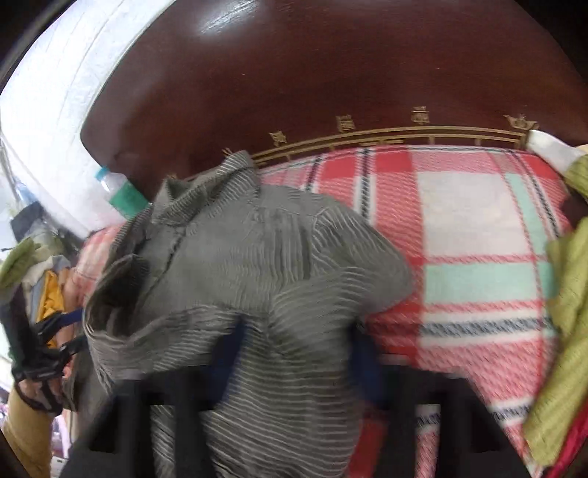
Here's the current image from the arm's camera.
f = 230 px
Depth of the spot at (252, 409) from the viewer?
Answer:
9.1 centimetres
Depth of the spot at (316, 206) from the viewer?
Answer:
14.9 centimetres
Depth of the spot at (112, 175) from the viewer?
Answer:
30.6 centimetres
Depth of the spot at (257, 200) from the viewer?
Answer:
18.3 centimetres
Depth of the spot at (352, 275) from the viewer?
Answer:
11.3 centimetres
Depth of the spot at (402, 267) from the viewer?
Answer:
11.0 centimetres
